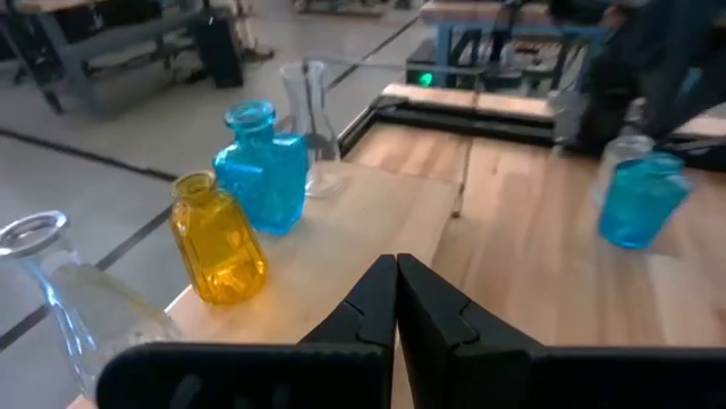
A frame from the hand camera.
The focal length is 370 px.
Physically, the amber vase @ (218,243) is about 4.5 in in length.
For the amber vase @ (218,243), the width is 2.2 in.
